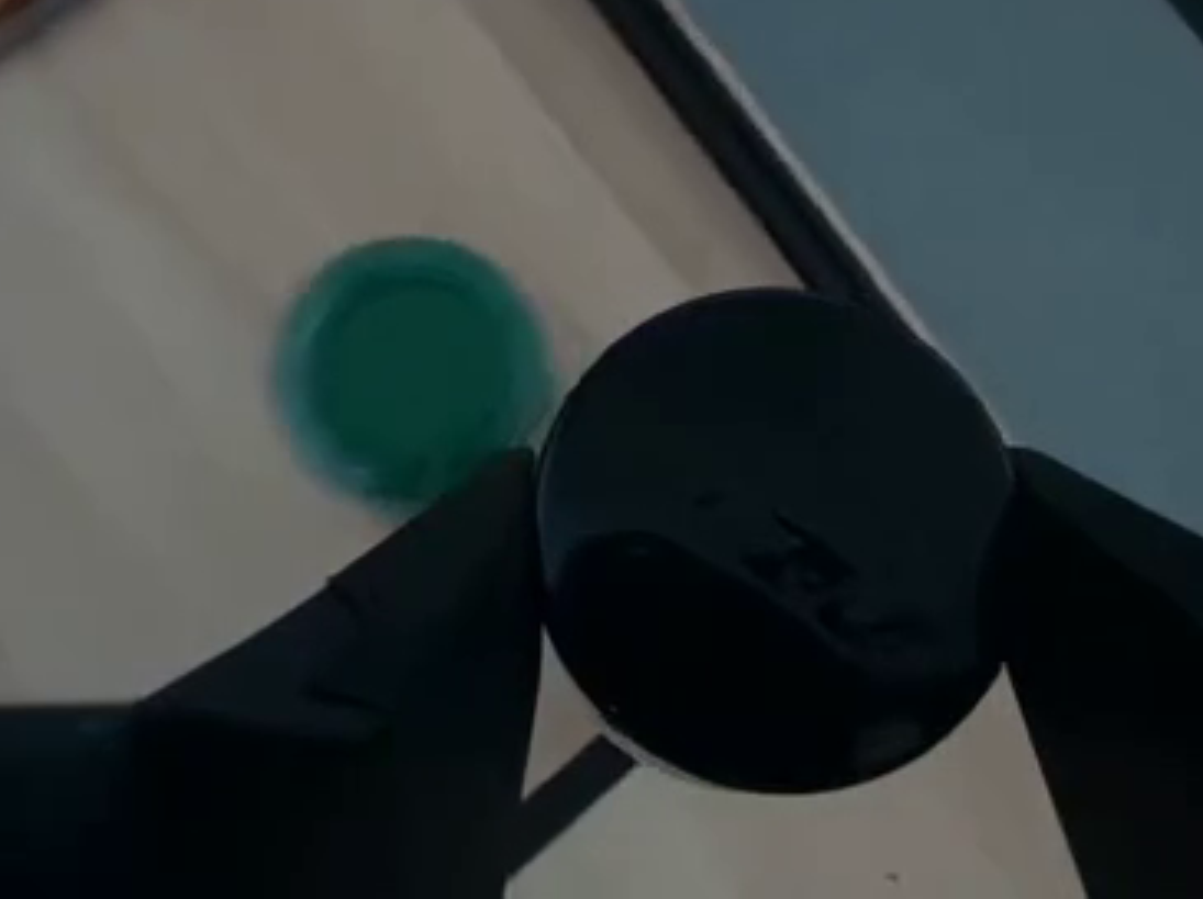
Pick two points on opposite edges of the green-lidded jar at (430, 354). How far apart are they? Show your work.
Physical span ≈ 4.5 cm
Opposite edges: (292, 427), (528, 303)
Span in pixels = √((528 - 292)² + (427 - 303)²) = 267 px
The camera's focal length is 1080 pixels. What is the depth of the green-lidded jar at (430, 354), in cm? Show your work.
Distance from the camera = focal length · physical span / span in pixels = 1080 · 4.5 / 267 = 18.2 cm
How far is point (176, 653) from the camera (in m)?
0.258
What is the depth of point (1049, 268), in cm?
135.1
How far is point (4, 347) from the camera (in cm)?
26.4
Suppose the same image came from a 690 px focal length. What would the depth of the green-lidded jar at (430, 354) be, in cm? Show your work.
Distance from the camera = focal length · physical span / span in pixels = 690 · 4.5 / 267 = 11.6 cm
